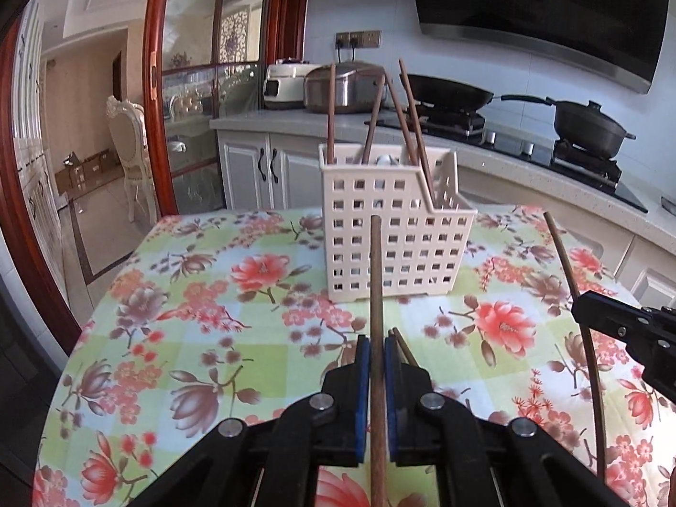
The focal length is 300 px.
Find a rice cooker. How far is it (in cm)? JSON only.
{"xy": [284, 83], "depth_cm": 105.8}
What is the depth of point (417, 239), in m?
0.279
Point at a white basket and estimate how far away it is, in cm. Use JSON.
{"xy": [422, 236], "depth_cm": 27.8}
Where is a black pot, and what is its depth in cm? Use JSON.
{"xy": [582, 124], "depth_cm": 57.7}
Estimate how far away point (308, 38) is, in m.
1.202
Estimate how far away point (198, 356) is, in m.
0.235
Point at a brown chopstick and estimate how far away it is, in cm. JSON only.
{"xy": [568, 271], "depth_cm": 16.3}
